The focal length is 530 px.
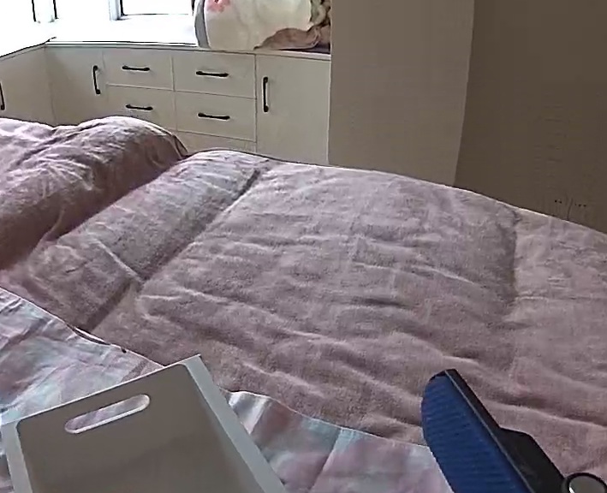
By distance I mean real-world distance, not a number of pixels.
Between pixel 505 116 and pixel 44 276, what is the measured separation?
1.219m

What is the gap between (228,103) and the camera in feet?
6.318

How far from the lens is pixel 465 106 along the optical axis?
133.3 cm

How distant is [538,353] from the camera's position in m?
0.588

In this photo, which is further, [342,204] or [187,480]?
[342,204]

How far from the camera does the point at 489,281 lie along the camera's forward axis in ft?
2.331

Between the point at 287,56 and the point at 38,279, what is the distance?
1347 millimetres

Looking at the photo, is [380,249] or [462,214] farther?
[462,214]

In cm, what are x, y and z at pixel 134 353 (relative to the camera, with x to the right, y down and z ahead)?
(-18.8, 12.2, 56.5)

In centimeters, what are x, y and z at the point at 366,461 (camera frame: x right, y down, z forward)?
(6.5, 20.0, 46.2)

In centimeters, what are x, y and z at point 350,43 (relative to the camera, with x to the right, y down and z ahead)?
(14.0, -54.1, 134.2)

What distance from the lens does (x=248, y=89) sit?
6.130 feet

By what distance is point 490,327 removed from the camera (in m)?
0.629

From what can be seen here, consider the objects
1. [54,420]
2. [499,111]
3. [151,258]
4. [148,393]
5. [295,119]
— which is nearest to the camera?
[54,420]

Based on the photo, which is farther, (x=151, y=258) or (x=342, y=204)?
(x=342, y=204)

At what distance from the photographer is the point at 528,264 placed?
2.483ft

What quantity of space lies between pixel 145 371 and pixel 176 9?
2379 mm

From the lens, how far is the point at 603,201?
1367 mm

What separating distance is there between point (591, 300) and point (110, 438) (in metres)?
0.628

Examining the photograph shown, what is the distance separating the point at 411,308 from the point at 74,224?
1.748 ft

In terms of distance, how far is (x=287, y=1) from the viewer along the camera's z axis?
1.658 meters

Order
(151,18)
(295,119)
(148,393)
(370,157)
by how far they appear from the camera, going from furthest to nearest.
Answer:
(151,18)
(295,119)
(370,157)
(148,393)

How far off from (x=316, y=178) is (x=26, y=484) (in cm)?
74.2
